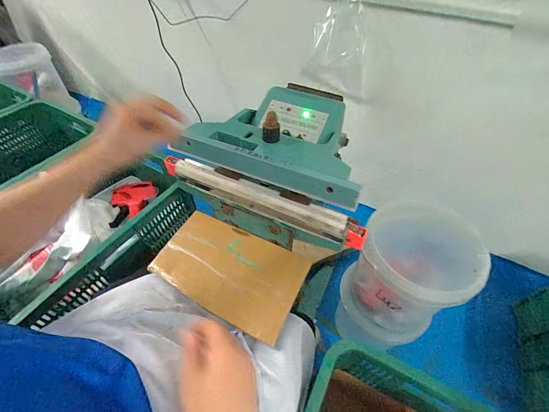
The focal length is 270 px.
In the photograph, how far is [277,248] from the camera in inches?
21.97

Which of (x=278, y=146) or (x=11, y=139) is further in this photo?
(x=11, y=139)

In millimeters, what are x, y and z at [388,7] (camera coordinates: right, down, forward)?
(304, -527, 724)

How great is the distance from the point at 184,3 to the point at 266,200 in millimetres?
1041

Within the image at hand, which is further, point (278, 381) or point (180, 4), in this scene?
point (180, 4)

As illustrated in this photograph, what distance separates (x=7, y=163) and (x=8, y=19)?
1.595 meters

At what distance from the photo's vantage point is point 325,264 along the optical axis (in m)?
1.167

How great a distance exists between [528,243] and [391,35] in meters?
0.954

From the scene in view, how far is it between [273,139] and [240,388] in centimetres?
38.1

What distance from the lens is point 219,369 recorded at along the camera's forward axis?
0.790ft

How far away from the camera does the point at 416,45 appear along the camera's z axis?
820mm

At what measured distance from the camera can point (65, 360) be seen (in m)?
0.278

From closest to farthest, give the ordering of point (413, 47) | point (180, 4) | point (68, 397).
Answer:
point (68, 397), point (413, 47), point (180, 4)

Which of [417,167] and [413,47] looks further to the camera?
[417,167]

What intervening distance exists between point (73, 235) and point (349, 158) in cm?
100.2

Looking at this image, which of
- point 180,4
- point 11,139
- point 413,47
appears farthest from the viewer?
point 180,4

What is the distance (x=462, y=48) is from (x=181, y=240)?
0.868 m

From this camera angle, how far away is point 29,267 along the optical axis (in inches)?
26.14

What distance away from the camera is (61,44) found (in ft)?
5.703

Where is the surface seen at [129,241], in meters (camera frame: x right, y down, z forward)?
(-0.349, 0.084, 0.655)

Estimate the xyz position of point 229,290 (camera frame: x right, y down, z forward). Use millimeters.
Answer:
(-84, 155, 504)

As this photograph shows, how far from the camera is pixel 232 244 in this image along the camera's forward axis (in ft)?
1.864

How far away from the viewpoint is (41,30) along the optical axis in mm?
1781
